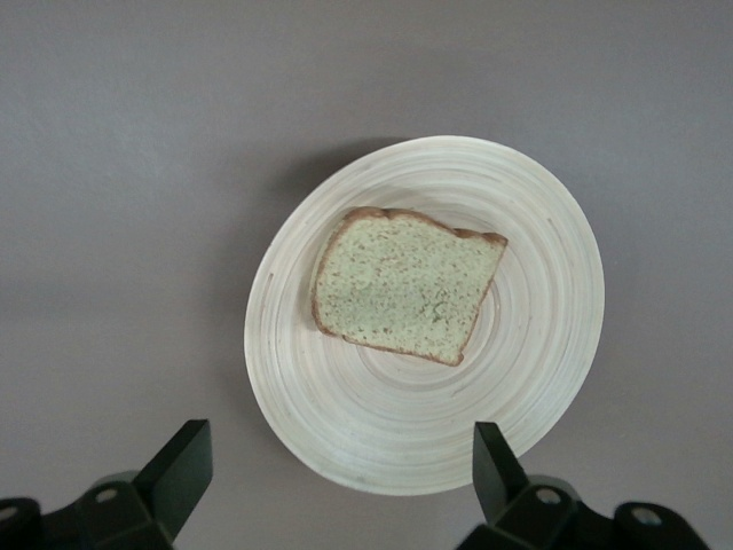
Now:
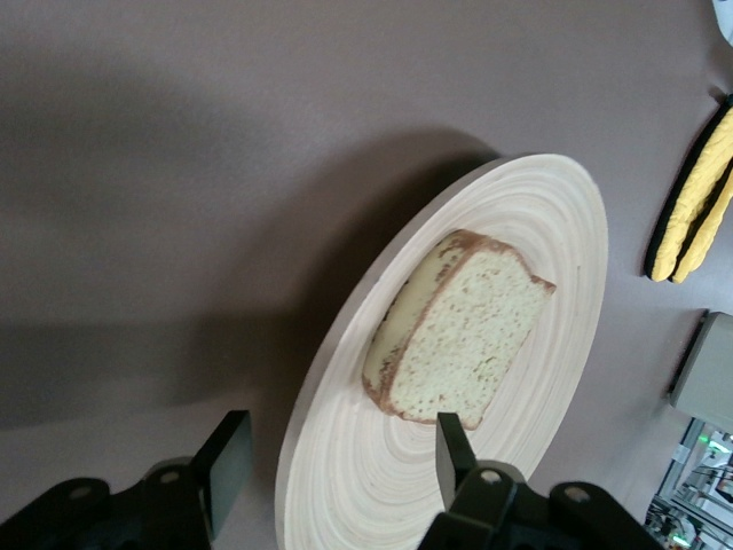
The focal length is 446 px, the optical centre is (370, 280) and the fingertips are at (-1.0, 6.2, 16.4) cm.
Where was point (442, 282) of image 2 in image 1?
[330, 243]
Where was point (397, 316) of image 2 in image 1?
[313, 269]
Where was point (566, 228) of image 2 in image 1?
[508, 189]
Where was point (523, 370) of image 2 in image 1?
[526, 322]
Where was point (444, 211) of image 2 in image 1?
[321, 195]
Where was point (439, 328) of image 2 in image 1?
[346, 275]
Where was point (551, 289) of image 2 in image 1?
[499, 242]
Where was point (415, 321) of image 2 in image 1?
[317, 269]
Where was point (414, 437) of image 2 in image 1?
[400, 368]
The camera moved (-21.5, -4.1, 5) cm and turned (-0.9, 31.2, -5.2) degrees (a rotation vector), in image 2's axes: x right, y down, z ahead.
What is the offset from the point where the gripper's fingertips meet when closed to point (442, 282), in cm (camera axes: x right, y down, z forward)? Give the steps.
Same point in image 1: (330, 243)
Lens distortion: small
Without the rotation = (330, 243) rotated by (0.9, -31.2, 5.2) degrees = (48, 209)
Disparity in x = 48 − 442 = -394 px
Pixels from centre = 48 − 370 = -322 px
Depth = (focal length × move right − pixels from centre × move ahead) / disparity = (446 × (-21.5) − (-322) × 5) / (-394) = (-9589 − (-1610)) / (-394) = -7979 / (-394) = 20.3 cm
Right of the camera = (x − centre x) × depth / focal length = (442 − 370) × 20.3 / 446 = 3.3 cm
Down from the camera = (y − centre y) × depth / focal length = (282 − 280) × 20.3 / 446 = 0.1 cm
Offset = (right, down, depth) − fingertips = (3.3, 0.1, 20.3) − (-1.0, 6.2, 16.4) = (4.3, -6.1, 3.9) cm
Between the fingers? no
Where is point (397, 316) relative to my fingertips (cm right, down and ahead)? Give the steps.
Same point in image 1: (313, 269)
Lens distortion: small
Without the rotation = (313, 269) rotated by (0.9, -31.2, 5.2) degrees = (18, 238)
Disparity in x = 18 − 397 = -379 px
Pixels from centre = 18 − 370 = -352 px
Depth = (focal length × move right − pixels from centre × move ahead) / disparity = (446 × (-21.5) − (-352) × 5) / (-379) = (-9589 − (-1760)) / (-379) = -7829 / (-379) = 20.7 cm
Right of the camera = (x − centre x) × depth / focal length = (397 − 370) × 20.7 / 446 = 1.3 cm
Down from the camera = (y − centre y) × depth / focal length = (316 − 280) × 20.7 / 446 = 1.7 cm
Offset = (right, down, depth) − fingertips = (1.3, 1.7, 20.7) − (-1.0, 6.2, 16.4) = (2.3, -4.5, 4.3) cm
Between the fingers? no
